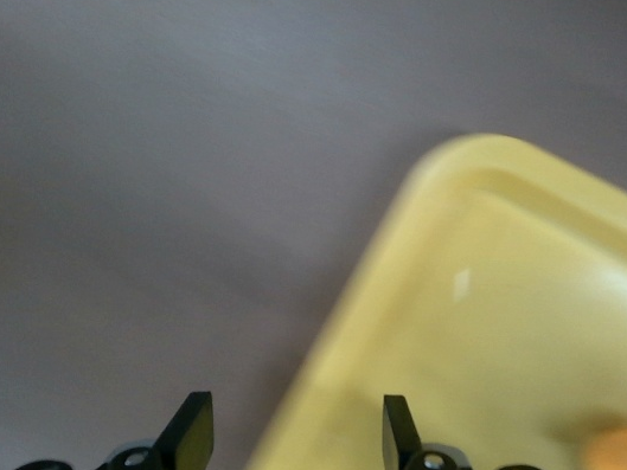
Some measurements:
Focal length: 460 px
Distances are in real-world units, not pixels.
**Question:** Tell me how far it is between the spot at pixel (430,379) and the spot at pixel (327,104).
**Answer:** 6.1 inches.

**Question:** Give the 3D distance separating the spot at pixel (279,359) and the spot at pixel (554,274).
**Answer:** 6.0 inches.

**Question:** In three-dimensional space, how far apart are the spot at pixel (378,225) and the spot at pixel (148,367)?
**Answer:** 6.4 inches.

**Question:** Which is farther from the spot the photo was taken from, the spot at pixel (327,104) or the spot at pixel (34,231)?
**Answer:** The spot at pixel (34,231).

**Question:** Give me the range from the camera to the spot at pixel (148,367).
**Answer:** 10.8 inches.

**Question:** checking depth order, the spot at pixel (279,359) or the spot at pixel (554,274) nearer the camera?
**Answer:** The spot at pixel (554,274).

